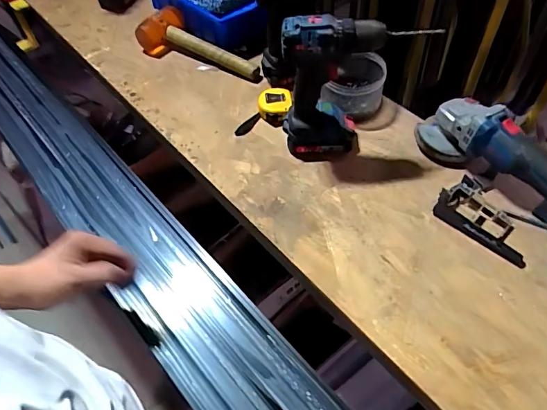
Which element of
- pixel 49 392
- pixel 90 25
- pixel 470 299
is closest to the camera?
pixel 49 392

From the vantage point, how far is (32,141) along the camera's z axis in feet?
2.61

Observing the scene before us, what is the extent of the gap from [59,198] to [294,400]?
0.50m

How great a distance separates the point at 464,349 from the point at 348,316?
150mm

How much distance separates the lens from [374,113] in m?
0.79

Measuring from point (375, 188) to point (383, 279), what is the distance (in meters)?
0.17

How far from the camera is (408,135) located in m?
0.75

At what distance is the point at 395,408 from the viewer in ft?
2.78

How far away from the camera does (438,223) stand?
0.65 metres

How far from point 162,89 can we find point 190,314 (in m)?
0.52

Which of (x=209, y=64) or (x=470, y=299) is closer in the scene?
(x=470, y=299)

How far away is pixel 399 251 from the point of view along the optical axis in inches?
24.94

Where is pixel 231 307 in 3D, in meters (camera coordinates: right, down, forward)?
(-0.057, 0.139, 0.581)

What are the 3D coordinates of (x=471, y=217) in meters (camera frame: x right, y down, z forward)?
(0.299, 0.020, 0.647)

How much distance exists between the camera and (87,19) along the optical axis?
3.644 ft

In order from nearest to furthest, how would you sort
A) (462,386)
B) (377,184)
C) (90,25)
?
(462,386) → (377,184) → (90,25)

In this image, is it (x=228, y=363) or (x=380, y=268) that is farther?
(x=380, y=268)

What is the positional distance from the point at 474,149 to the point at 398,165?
122 mm

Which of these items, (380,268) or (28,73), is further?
(28,73)

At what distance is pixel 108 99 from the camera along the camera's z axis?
5.205 feet

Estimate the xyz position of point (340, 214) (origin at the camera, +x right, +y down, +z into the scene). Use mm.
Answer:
(104, 16, 676)

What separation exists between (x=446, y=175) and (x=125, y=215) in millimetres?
519

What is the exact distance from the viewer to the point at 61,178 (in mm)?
750
